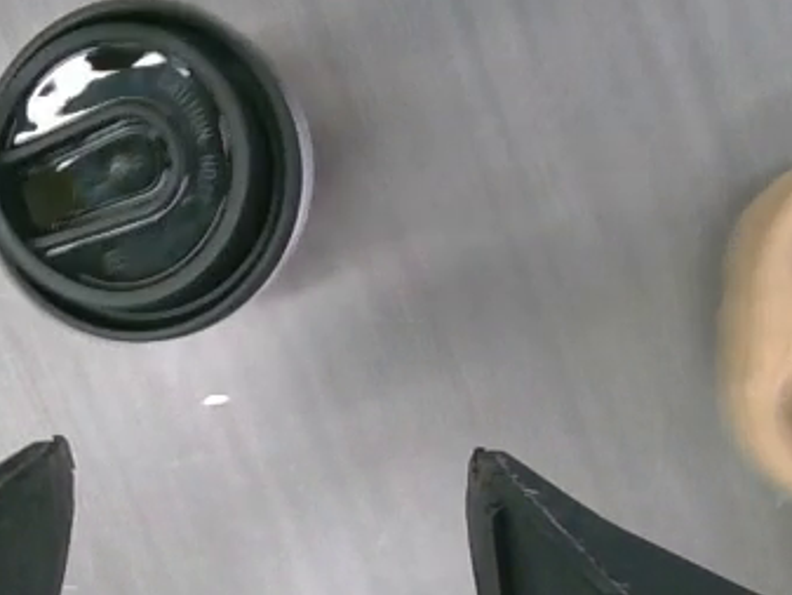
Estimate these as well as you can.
Q: For alignment with the black lid at (142, 146), is a rightward move of the end effector required?
[A] No
[B] Yes
A: [A] No
Q: Tell me how much farther the gripper must advance to line up with the black lid at (142, 146).
[A] 1.9 in
[B] 4.2 in
A: [B] 4.2 in
